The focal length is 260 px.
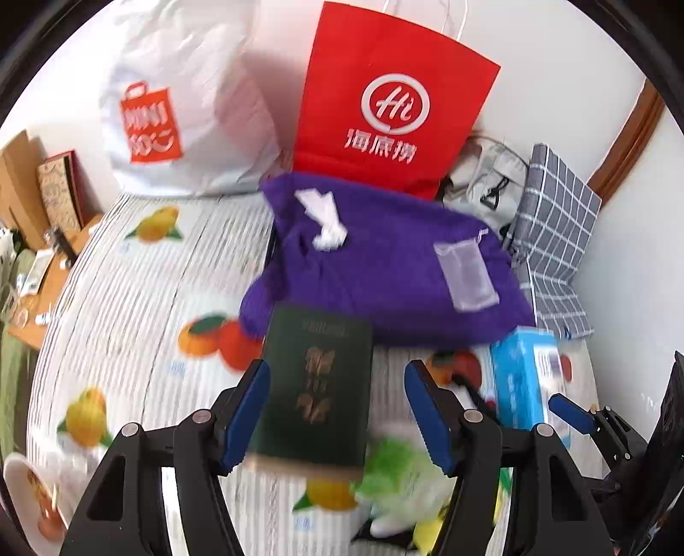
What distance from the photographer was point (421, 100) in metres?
0.245

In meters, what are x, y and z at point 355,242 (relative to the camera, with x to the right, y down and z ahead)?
(0.022, -0.067, 0.320)

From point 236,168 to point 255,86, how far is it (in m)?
0.110

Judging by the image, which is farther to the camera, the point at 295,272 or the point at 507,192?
the point at 507,192

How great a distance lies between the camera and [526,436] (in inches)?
2.48

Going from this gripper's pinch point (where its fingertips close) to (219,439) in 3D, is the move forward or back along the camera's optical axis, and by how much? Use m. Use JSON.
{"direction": "back", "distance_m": 0.065}

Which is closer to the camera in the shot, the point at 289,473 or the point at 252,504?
the point at 289,473

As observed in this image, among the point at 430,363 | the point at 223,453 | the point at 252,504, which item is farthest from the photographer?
the point at 430,363

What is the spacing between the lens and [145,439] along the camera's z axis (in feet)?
0.197

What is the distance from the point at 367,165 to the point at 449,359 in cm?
27.6

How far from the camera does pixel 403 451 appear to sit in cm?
16.4

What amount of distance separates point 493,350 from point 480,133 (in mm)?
327

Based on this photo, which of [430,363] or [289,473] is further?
[430,363]

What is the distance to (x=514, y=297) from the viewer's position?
0.314 m

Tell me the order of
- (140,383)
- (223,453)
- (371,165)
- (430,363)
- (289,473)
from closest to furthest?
(223,453) → (289,473) → (140,383) → (430,363) → (371,165)

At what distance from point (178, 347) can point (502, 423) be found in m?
0.354

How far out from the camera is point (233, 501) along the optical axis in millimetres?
153

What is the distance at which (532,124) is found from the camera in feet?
1.087

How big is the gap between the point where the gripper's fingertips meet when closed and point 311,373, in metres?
0.044

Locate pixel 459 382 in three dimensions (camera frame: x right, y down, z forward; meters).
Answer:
(0.132, 0.092, 0.254)

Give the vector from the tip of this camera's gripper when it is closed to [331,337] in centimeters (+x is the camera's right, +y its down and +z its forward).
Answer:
(-0.4, -0.6, 5.4)

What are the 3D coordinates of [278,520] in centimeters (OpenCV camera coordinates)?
(-4.8, 18.2, 15.3)

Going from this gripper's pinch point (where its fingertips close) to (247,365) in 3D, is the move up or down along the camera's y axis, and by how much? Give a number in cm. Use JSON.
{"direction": "down", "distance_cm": 2.6}

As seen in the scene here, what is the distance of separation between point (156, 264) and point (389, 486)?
31.1cm

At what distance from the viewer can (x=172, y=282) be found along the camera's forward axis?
9.39 inches

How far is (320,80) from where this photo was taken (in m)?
0.232

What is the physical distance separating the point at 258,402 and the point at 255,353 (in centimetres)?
13.6
